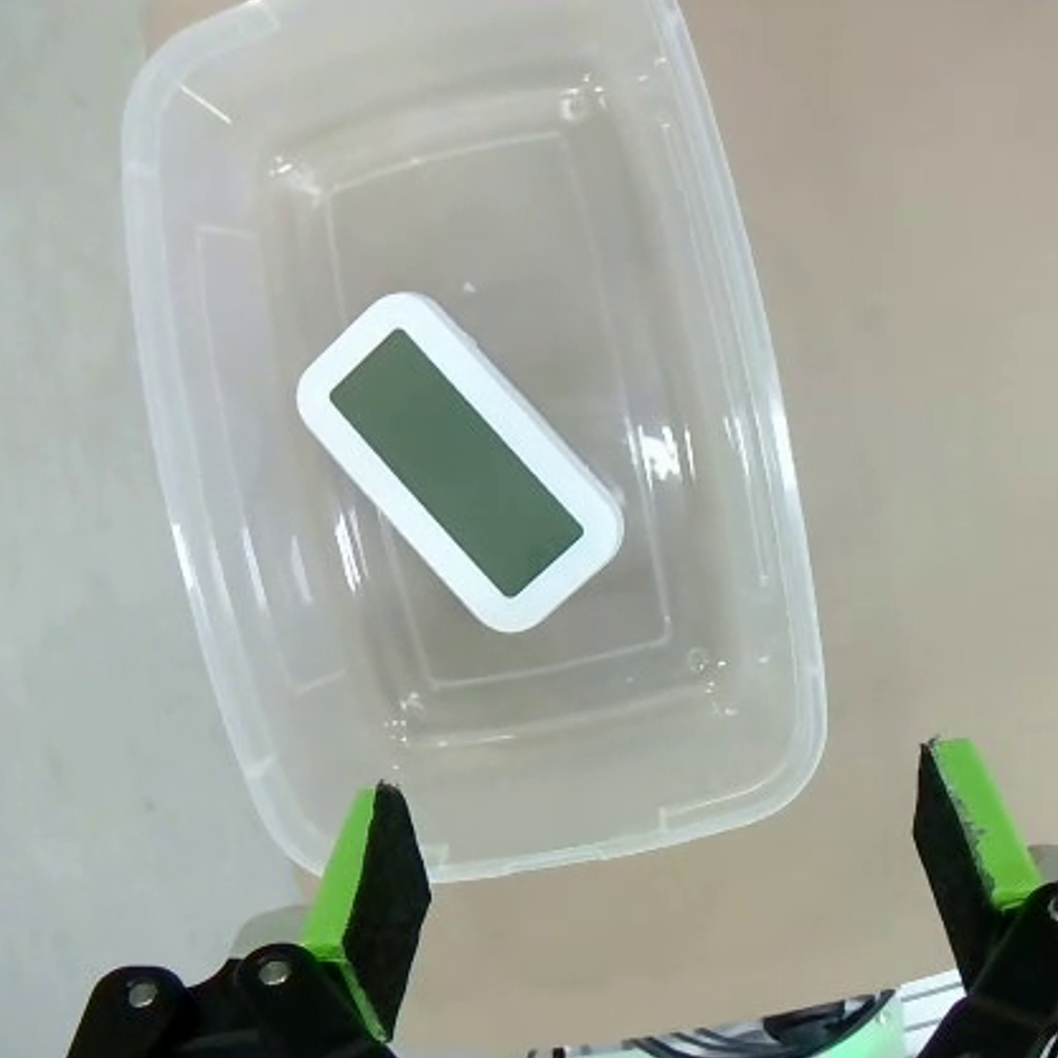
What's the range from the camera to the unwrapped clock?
14in
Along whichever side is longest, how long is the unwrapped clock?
5in
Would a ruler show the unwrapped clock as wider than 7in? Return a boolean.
False
